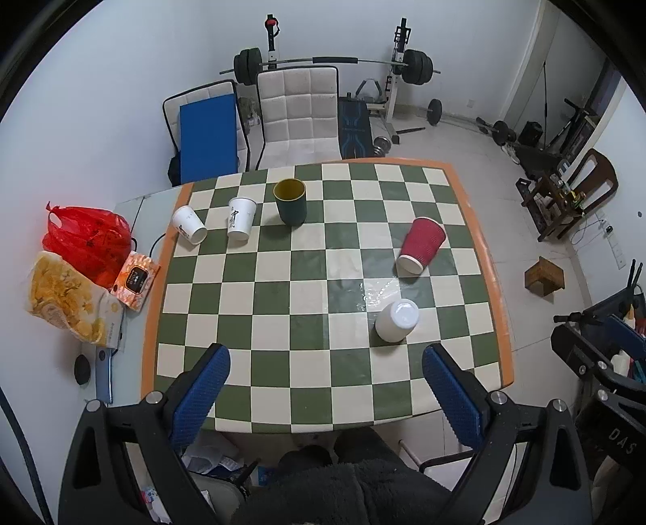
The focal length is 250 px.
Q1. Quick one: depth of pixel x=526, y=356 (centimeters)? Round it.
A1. ~109 centimeters

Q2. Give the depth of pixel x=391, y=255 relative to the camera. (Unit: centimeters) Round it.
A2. ~56 centimeters

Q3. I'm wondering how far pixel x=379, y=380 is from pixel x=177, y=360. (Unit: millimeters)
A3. ~430 millimeters

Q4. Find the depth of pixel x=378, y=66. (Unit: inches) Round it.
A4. ~62 inches

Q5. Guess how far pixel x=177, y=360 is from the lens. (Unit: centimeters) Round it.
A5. ~45 centimeters

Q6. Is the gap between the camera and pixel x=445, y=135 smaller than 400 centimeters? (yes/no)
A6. yes

